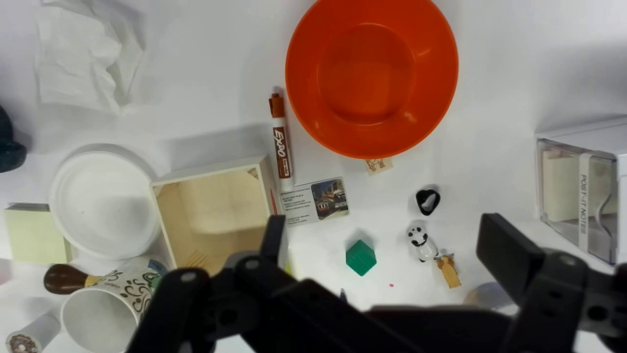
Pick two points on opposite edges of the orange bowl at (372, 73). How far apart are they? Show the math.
Physical size ≈ 17.5 cm
Edge pixels: (285, 79), (457, 79)
Apparent size = 457 - 285 = 172 px
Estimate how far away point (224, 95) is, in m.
0.448
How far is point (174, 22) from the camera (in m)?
0.426
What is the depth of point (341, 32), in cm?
41.2
